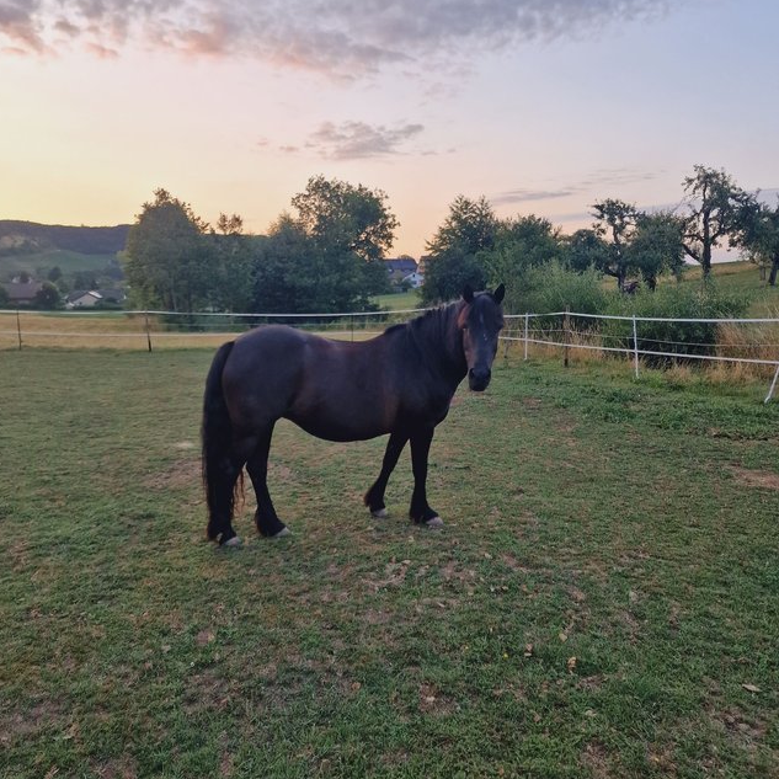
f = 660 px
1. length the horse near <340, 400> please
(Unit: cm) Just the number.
210
